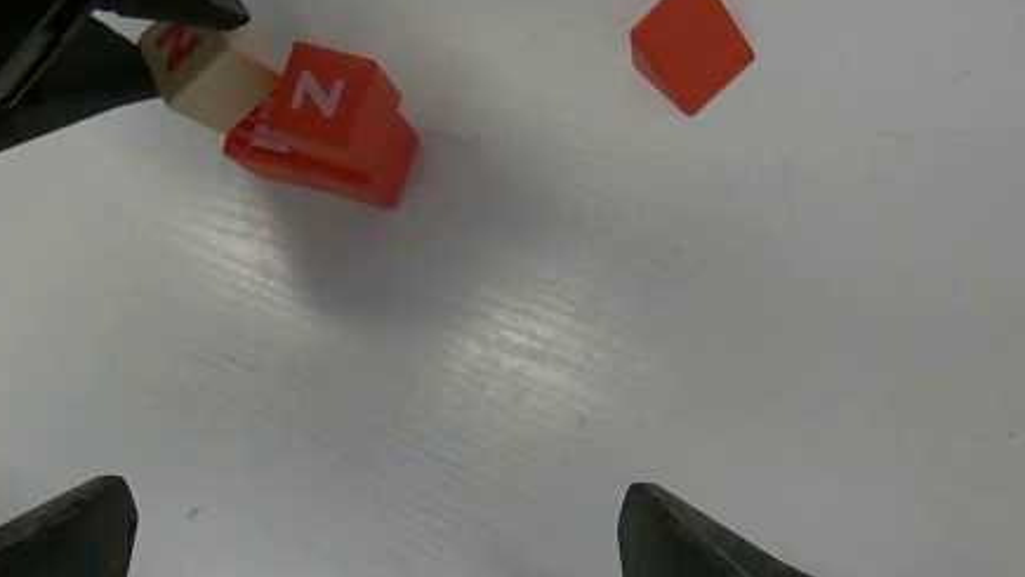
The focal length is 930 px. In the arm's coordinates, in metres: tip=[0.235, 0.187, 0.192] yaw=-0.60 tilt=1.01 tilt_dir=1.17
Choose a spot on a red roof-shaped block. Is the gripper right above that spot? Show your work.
Red roof-shaped block: pixel (691, 38)
Going straight down, the gripper lands at: (552, 493)
Gap right in the image ≈ 0.051 m
Gap up in the image ≈ 0.147 m
Image right, in the arm's axes = (cos(yaw), sin(yaw)) = (cos(-0.60), sin(-0.60)) = (0.825, -0.565)
Image up, in the arm's axes = (-sin(yaw), cos(yaw)) = (0.565, 0.825)
Move = gap right × image right + gap up × image up = 0.051 × (0.825, -0.565) + 0.147 × (0.565, 0.825) = (0.125, 0.092) m
New position = tip + move = (0.235, 0.187) + (0.125, 0.092) = (0.360, 0.279) m
Distance to move = √(0.125² + 0.092²) = 0.155 m
Lined up (within 0.02 m)? 0.155 ≥ 0.02, so no
